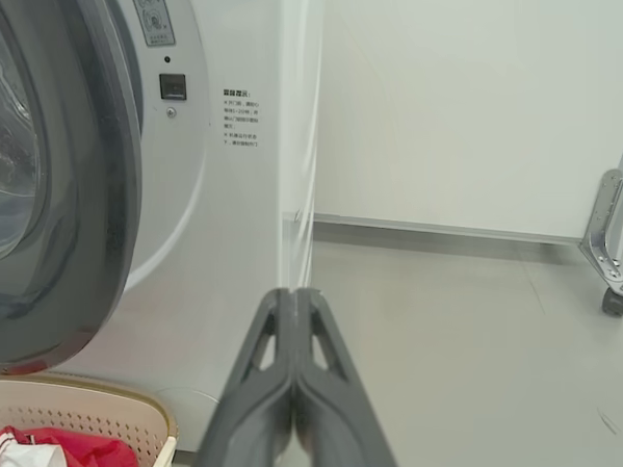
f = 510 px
Query: distance from camera to the washing machine seen at (232, 197)? Tell me briefly.
Result: Looks like 17.7 inches.
Query: Who's farther from the camera here, the surface at (259, 244) or the surface at (541, 423)? Tell me briefly.
Result: The surface at (541, 423), by depth.
Query: What distance is the surface at (417, 421) from the camera at? Tell me briefly.
Result: Looks like 28.5 inches.
Query: Checking: how far is the surface at (385, 276) from the washing machine seen at (232, 197)? Tell me briefly.
Result: roughly 27.6 inches
Query: Find out if the surface at (342, 262) is farther than 98 inches from the camera
Result: No.
Query: From the camera's point of view, is the surface at (556, 233) more than 80 inches away?
Result: No.
Query: Estimate the true distance between the surface at (541, 423) and the surface at (556, 233). Tell me briefly.
Result: About 19.6 inches.
Query: Determine whether the surface at (385, 276) is located at a distance greater than 68 inches from the camera.
Result: No.
